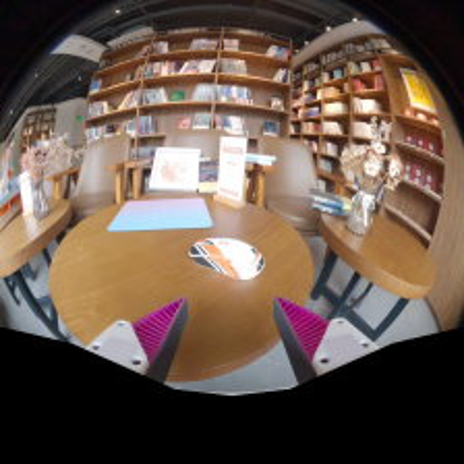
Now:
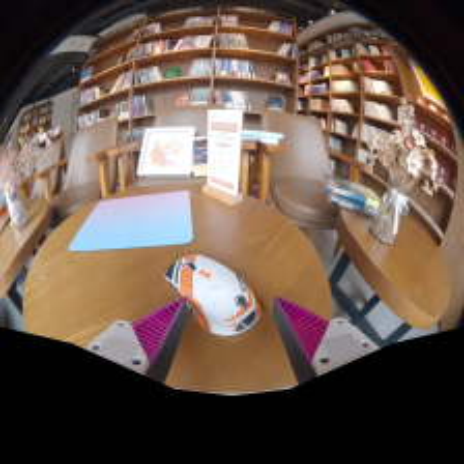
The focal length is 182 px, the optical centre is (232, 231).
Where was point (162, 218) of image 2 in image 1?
[186, 213]
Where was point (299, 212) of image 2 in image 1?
[289, 219]
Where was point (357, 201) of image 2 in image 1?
[335, 207]
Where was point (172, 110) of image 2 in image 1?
[180, 133]
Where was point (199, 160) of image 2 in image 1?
[204, 179]
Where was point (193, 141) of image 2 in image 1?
[199, 162]
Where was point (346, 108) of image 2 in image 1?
[336, 130]
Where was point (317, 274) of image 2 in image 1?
[300, 246]
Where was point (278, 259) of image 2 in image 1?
[272, 237]
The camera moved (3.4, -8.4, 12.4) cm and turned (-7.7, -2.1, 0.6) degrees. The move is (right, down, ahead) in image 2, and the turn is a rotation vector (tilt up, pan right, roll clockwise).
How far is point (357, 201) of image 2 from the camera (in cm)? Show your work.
Match in image 1: (335, 207)
Lens distortion: too large to triangulate
Depth ~ 44.2 cm
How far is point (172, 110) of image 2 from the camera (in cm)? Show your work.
Match in image 1: (180, 133)
Lens distortion: too large to triangulate
Depth ~ 84.2 cm
